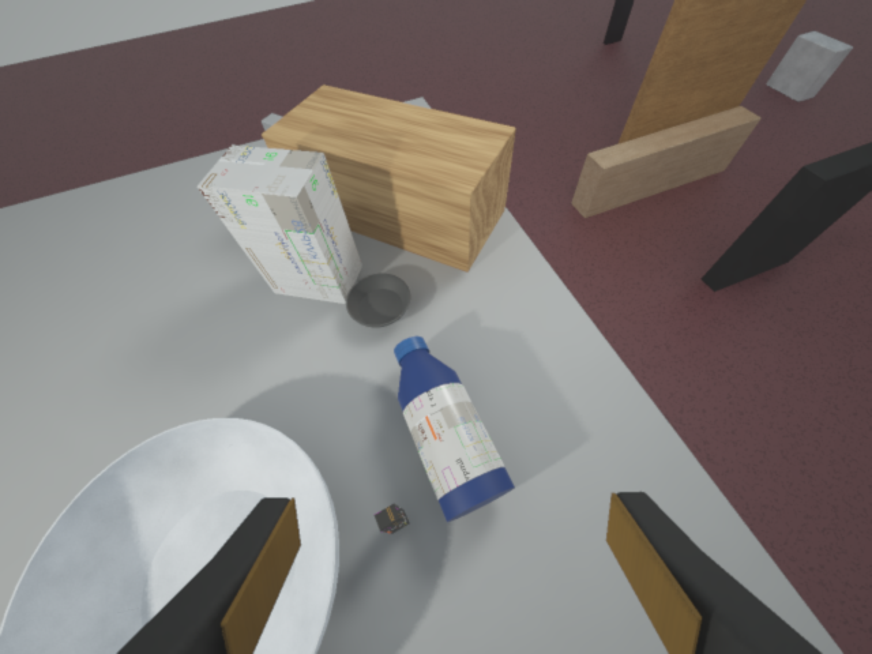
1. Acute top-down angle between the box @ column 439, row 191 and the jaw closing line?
28°
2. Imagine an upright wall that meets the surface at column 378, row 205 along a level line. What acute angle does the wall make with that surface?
0°
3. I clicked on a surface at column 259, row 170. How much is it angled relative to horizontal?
0°
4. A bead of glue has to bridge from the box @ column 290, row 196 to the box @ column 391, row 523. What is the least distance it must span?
21 cm
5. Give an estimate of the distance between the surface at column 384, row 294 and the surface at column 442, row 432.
18 cm
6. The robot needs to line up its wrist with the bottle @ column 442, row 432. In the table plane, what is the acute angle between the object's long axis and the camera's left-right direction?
66°
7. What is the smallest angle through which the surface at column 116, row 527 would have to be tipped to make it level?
42°
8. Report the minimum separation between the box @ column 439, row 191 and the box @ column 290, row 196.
4 cm
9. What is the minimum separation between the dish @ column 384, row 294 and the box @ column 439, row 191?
5 cm
